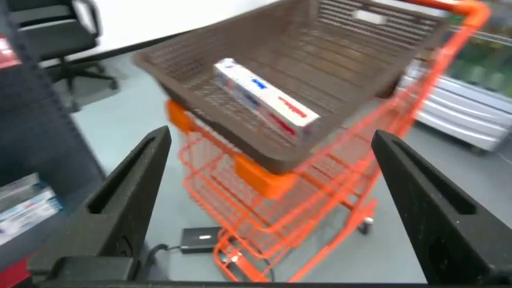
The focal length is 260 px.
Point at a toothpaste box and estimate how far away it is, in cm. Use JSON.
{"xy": [286, 115], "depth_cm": 36.8}
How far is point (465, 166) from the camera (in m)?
1.27
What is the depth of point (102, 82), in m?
1.90
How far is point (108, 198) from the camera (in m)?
0.08
